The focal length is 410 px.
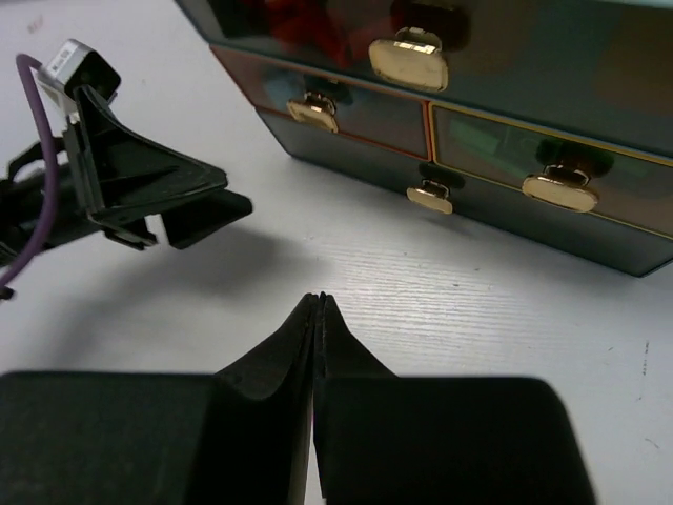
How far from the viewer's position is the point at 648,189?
0.696 ft

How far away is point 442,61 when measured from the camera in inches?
7.08

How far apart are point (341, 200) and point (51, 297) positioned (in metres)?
0.346

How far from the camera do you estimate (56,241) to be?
0.306 metres

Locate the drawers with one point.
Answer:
(484, 137)

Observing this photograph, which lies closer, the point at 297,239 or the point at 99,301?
the point at 297,239

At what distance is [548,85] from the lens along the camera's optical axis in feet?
0.589

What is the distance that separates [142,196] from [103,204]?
0.023 metres

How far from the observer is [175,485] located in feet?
0.094

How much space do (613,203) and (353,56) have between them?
0.172 metres

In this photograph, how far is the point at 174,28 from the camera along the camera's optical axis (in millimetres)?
530

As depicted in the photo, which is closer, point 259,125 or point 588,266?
point 588,266

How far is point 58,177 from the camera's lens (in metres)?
0.287

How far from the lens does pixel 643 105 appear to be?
16.6 centimetres

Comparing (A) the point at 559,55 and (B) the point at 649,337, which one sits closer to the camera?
(A) the point at 559,55

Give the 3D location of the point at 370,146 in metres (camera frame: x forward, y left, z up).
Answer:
(0.319, -0.026, 0.087)

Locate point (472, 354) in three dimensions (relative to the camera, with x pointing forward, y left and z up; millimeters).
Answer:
(327, -108, -76)

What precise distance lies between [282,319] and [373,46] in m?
0.252
